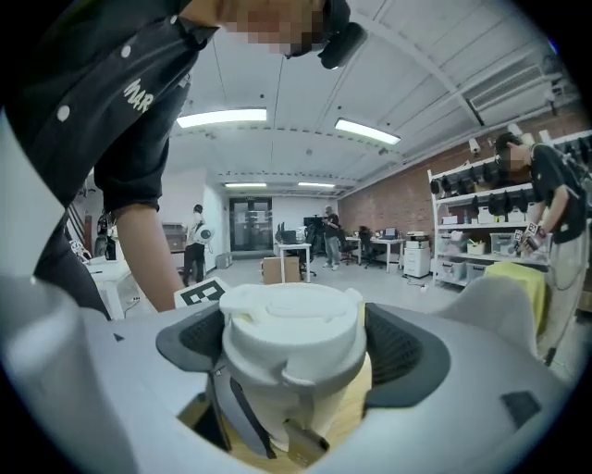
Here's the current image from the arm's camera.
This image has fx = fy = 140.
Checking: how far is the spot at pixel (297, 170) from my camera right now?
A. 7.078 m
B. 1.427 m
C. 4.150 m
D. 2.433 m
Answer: C. 4.150 m
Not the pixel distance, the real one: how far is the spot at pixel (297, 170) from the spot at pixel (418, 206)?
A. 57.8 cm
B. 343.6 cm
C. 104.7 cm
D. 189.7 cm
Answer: B. 343.6 cm
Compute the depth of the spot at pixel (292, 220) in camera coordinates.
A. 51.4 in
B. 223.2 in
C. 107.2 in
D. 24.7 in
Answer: B. 223.2 in
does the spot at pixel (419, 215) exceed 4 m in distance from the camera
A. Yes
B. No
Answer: B. No
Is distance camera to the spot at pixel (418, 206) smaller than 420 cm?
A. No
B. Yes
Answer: B. Yes
